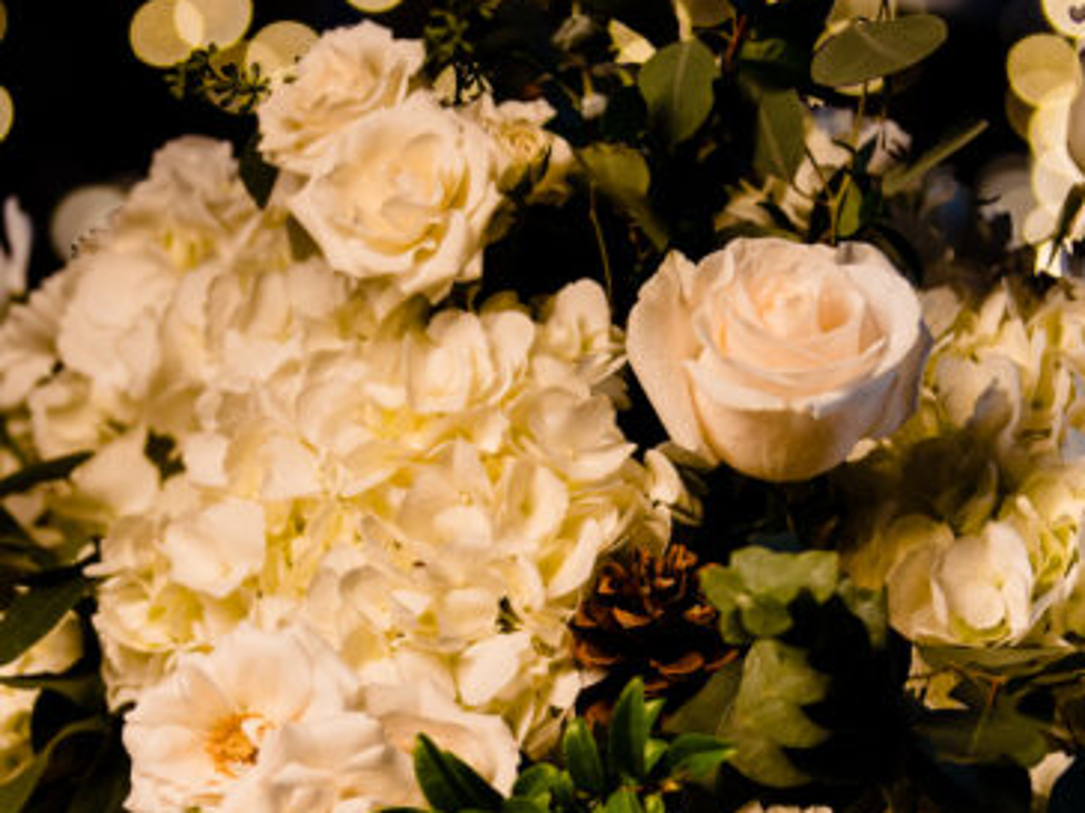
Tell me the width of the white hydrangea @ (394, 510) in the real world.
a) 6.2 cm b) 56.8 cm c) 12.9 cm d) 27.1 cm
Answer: c
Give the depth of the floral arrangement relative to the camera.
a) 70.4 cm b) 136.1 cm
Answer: a
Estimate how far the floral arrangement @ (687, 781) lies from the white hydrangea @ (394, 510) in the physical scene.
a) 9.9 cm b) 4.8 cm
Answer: a
